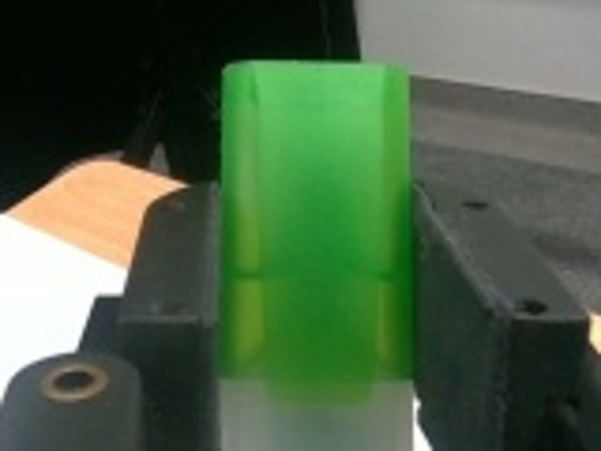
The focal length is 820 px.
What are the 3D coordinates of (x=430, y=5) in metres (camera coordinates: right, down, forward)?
(0.271, -0.466, 1.740)

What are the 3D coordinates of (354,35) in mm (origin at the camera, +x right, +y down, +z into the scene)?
(122, -436, 1876)

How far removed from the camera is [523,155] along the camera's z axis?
1669 millimetres

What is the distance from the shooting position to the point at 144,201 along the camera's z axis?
0.507m

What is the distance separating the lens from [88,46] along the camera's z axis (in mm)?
1177

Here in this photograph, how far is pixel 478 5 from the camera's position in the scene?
1.676m

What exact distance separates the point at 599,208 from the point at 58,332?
1.289m

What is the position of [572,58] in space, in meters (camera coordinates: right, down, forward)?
(0.531, -0.329, 1.633)

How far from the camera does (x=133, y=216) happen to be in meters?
0.495

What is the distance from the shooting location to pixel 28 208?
0.517 meters

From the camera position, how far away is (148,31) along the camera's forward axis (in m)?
1.286

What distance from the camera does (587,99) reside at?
1659mm

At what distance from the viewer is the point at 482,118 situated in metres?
1.802
